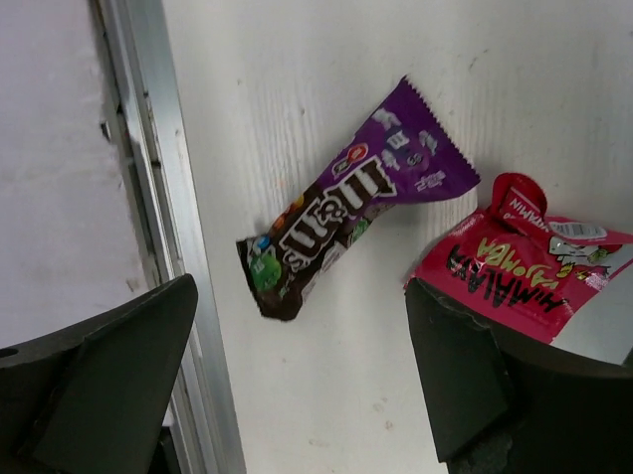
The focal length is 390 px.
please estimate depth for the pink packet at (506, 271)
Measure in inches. It's roughly 8.0 inches from the lens.
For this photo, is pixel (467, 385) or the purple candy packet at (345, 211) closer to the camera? Pixel (467, 385) is nearer.
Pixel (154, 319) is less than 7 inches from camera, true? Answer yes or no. Yes.
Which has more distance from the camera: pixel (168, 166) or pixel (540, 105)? Probably pixel (168, 166).
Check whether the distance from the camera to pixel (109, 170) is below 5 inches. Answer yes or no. No.
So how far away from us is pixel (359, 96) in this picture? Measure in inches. The depth is 7.9 inches.
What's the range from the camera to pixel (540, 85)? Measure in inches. I'd say 7.3 inches.
